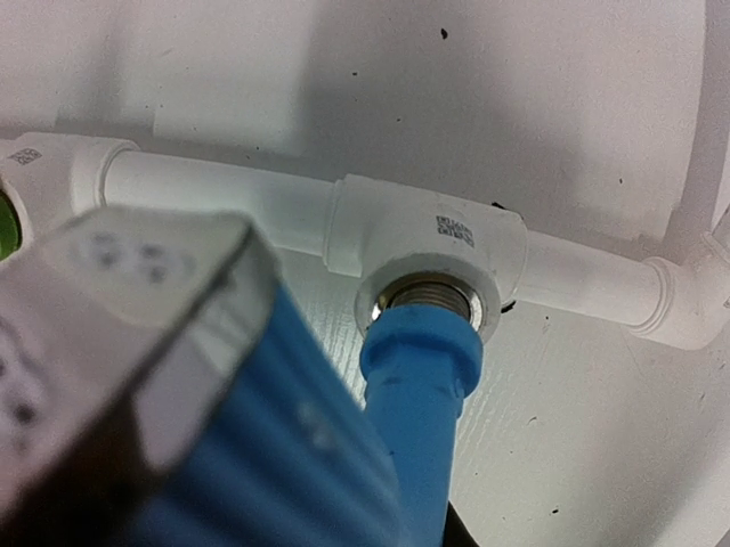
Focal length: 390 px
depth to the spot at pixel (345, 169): 144 mm
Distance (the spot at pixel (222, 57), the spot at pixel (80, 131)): 79 mm
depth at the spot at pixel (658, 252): 142 mm
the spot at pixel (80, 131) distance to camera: 145 mm
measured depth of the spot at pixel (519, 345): 157 mm
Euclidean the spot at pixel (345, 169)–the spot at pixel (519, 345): 103 mm
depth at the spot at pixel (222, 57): 135 mm
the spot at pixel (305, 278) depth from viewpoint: 155 mm
